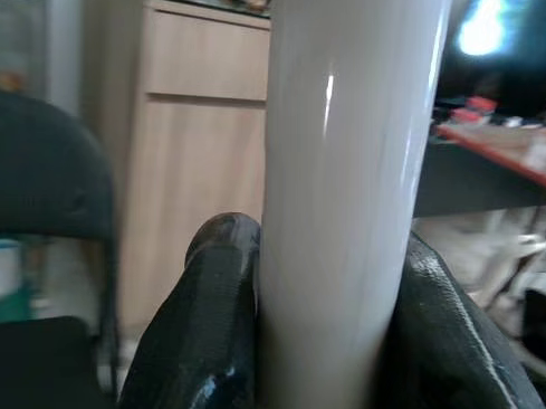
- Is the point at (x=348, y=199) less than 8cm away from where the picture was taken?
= Yes
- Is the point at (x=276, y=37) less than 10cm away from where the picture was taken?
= Yes
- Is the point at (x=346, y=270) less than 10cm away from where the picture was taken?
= Yes
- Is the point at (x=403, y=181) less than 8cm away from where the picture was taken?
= Yes
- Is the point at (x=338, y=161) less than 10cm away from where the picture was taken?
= Yes
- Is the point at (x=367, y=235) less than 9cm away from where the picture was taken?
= Yes
